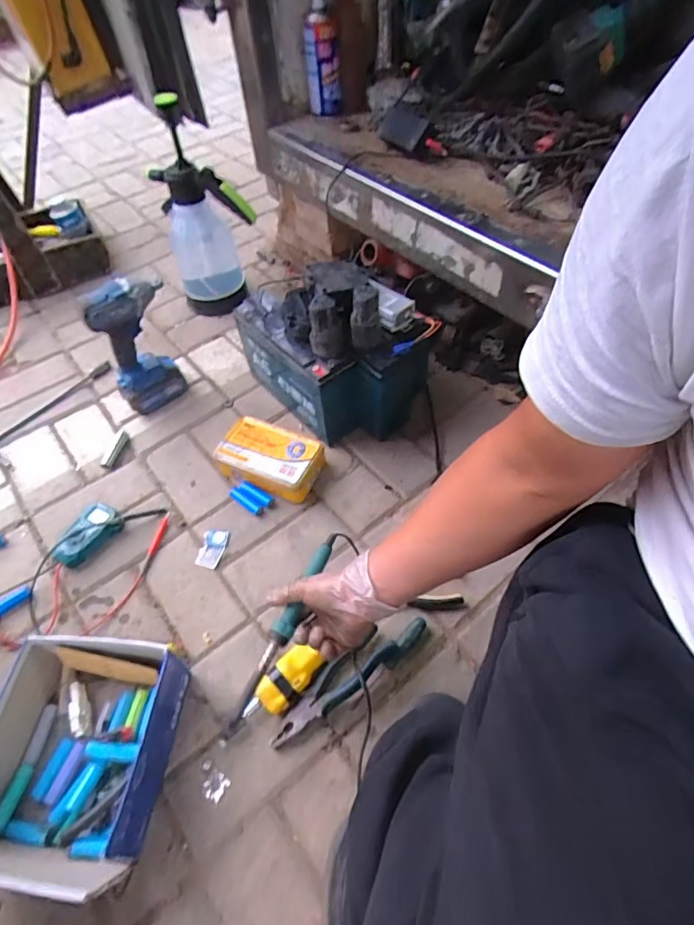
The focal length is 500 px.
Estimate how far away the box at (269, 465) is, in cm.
86.2
